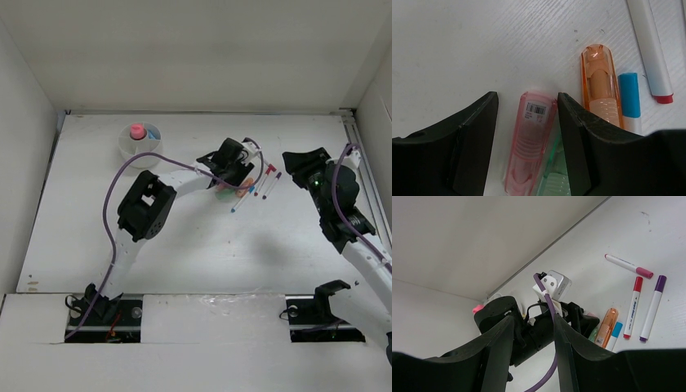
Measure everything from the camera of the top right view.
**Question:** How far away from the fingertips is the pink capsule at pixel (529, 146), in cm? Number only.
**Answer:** 3.7

